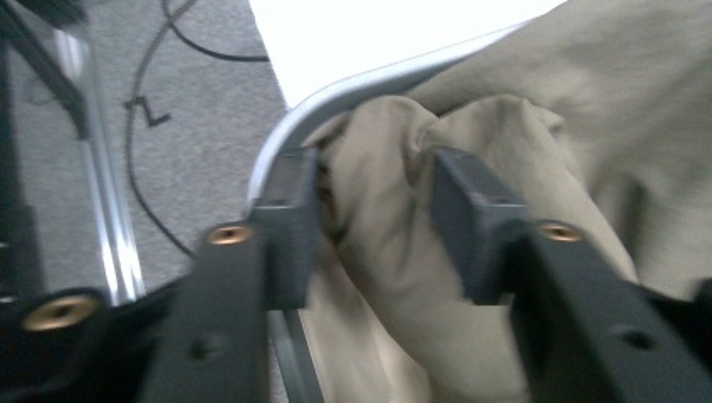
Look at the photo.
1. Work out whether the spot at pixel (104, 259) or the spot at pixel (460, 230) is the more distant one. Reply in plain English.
In terms of distance to the camera, between the spot at pixel (104, 259) and the spot at pixel (460, 230) the larger belongs to the spot at pixel (104, 259).
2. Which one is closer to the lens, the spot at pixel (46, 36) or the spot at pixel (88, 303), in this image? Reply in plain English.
Measured from the camera, the closer of the spot at pixel (46, 36) and the spot at pixel (88, 303) is the spot at pixel (88, 303).
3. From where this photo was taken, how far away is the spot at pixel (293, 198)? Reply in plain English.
The spot at pixel (293, 198) sits 84 mm from the camera.
